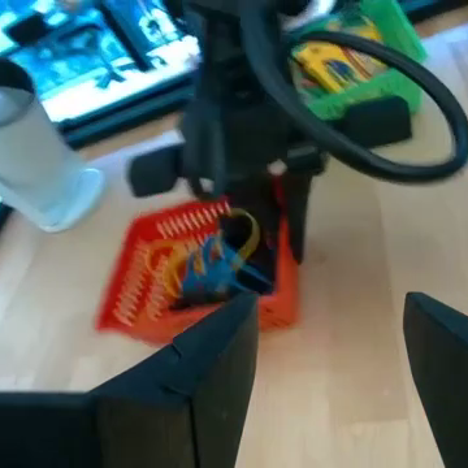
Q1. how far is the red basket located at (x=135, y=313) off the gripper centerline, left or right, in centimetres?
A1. left 13.4

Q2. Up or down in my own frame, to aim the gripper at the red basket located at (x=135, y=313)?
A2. down

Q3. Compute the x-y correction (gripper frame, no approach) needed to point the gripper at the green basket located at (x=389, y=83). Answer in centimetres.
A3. right 7.4 and up 5.7

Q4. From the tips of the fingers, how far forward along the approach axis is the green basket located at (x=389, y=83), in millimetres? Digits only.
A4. 291

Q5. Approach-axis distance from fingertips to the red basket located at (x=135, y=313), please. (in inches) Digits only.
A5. 7.7

